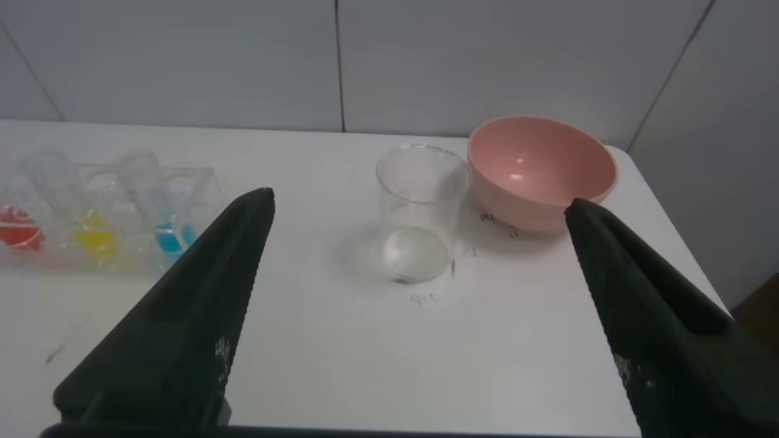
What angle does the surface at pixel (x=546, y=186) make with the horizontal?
21 degrees.
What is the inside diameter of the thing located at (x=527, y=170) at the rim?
6 inches.
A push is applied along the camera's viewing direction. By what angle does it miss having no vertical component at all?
45 degrees.
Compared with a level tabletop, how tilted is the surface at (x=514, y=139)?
62 degrees.
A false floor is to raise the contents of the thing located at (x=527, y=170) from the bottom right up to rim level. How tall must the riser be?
2 inches.
